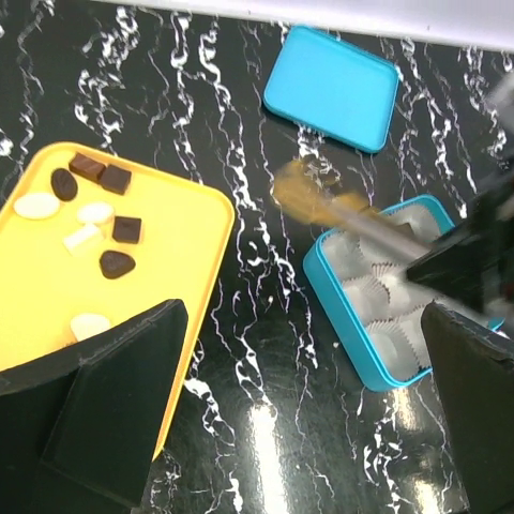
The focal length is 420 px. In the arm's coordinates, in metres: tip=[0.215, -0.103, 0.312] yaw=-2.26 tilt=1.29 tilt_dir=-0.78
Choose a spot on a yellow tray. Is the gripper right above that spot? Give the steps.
Yellow tray: at (26, 286)
Where the gripper would land: (219, 397)
Gap right in the image ≈ -0.195 m
Gap up in the image ≈ 0.093 m
Image right, in the arm's axes = (cos(yaw), sin(yaw)) = (cos(-2.26), sin(-2.26)) = (-0.636, -0.772)
Image up, in the arm's axes = (-sin(yaw), cos(yaw)) = (0.772, -0.636)
Move = gap right · image right + gap up · image up = -0.195 · (-0.636, -0.772) + 0.093 · (0.772, -0.636) = (0.196, 0.091) m
Target = tip + move = (0.215, -0.103) + (0.196, 0.091) = (0.411, -0.012) m
Length of the move = √(0.196² + 0.091²) = 0.216 m
Lined up (within 0.02 m)? 0.216 ≥ 0.02, so no
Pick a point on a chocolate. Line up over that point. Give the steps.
Chocolate: at (64, 184)
Where the gripper would land: (219, 397)
Gap right in the image ≈ -0.183 m
Gap up in the image ≈ 0.204 m
Image right, in the arm's axes = (cos(yaw), sin(yaw)) = (cos(-2.26), sin(-2.26)) = (-0.636, -0.772)
Image up, in the arm's axes = (-sin(yaw), cos(yaw)) = (0.772, -0.636)
Move = gap right · image right + gap up · image up = -0.183 · (-0.636, -0.772) + 0.204 · (0.772, -0.636) = (0.274, 0.012) m
Target = tip + move = (0.215, -0.103) + (0.274, 0.012) = (0.489, -0.091) m
Length of the move = √(0.274² + 0.012²) = 0.274 m
Lined up before moving (within 0.02 m)? 0.274 ≥ 0.02, so no
